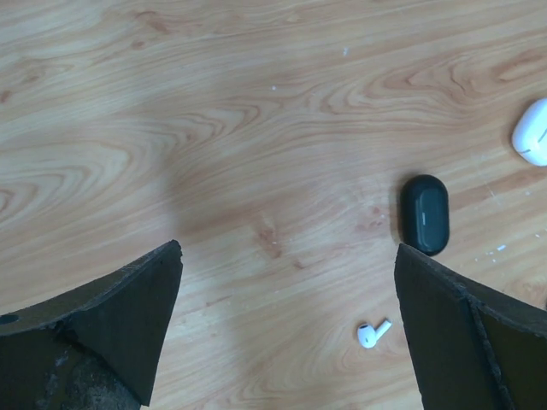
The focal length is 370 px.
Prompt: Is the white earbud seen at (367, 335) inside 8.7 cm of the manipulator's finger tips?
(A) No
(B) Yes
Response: (A) No

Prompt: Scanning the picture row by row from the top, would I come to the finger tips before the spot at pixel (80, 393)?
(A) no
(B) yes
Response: (B) yes

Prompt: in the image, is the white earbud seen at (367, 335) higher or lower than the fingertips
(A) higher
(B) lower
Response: (B) lower

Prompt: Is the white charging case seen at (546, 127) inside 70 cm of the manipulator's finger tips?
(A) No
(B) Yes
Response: (B) Yes

